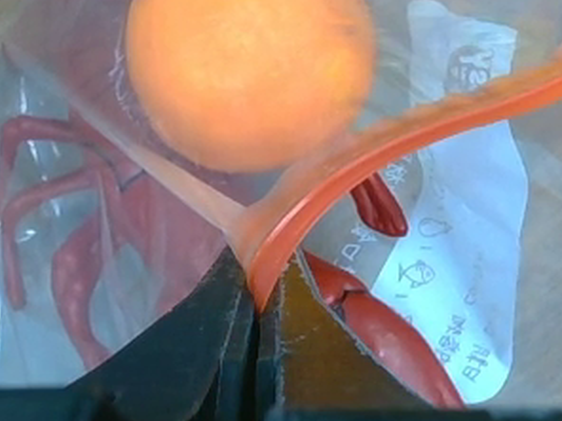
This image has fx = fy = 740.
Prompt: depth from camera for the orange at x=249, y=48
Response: 197 mm

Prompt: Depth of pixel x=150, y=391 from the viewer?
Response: 78 mm

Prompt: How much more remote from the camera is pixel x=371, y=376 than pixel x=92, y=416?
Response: 43 mm

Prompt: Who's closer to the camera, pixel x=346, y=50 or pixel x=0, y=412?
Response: pixel x=0, y=412

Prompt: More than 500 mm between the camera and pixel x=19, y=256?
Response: no

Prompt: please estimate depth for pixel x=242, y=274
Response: 121 mm

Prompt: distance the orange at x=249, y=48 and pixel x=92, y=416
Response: 166 mm

